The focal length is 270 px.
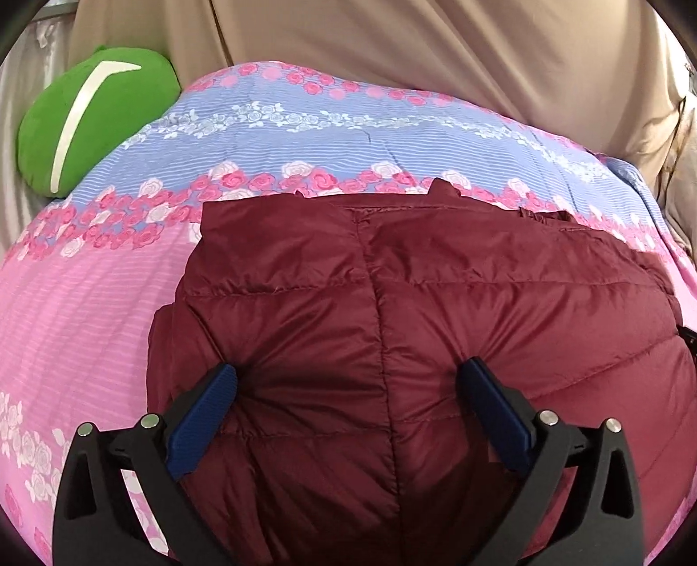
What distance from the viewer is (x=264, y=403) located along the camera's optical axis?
0.102 m

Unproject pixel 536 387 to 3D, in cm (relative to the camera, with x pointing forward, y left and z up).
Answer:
(10.5, -9.3, -5.2)

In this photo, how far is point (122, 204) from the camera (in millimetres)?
236

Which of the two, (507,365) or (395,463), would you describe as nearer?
(395,463)

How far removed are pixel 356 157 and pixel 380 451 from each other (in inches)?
12.25

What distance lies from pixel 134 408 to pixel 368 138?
391 mm

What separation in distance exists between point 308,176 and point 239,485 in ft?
0.902

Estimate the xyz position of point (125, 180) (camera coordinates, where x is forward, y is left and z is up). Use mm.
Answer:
(260, 301, 139)

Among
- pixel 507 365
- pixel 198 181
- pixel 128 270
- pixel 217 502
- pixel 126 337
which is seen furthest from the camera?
pixel 198 181

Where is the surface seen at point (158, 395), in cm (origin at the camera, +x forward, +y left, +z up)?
(9.8, 9.0, -5.3)

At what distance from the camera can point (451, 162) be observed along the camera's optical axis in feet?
1.078

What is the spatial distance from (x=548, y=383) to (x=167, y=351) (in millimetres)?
193

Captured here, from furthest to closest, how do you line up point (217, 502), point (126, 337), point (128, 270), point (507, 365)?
point (128, 270), point (126, 337), point (507, 365), point (217, 502)

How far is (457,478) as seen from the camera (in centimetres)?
8.4

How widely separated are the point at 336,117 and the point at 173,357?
0.414 metres

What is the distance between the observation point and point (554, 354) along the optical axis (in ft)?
0.367

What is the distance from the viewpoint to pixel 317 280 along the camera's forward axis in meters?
0.123

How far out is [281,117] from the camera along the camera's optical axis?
1.158ft

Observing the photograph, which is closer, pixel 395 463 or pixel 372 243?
pixel 395 463

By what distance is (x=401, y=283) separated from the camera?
12.4cm

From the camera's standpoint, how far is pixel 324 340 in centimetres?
10.7

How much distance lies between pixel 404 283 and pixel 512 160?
37.2 centimetres
